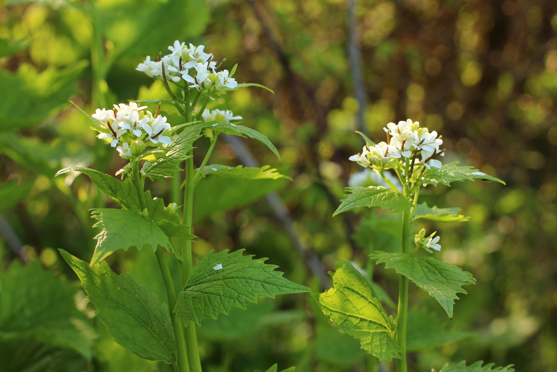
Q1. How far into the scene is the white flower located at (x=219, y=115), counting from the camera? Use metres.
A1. 0.307 metres

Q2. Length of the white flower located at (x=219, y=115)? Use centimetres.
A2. 2.0 centimetres

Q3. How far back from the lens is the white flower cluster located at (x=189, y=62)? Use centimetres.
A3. 28.6 centimetres

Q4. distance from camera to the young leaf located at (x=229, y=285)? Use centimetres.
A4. 26.8 centimetres

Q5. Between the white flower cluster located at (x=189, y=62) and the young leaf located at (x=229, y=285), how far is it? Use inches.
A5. 4.0 inches

